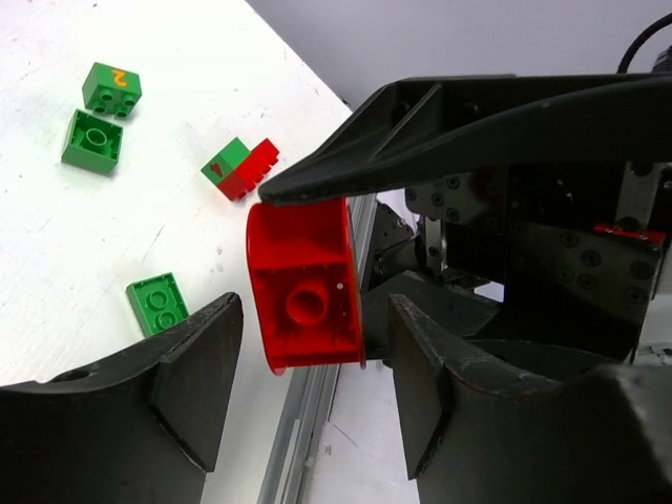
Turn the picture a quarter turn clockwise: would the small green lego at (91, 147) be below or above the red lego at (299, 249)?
above
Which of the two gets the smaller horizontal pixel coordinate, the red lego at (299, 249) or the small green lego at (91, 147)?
the small green lego
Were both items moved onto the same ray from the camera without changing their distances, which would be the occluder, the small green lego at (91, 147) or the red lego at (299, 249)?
the red lego
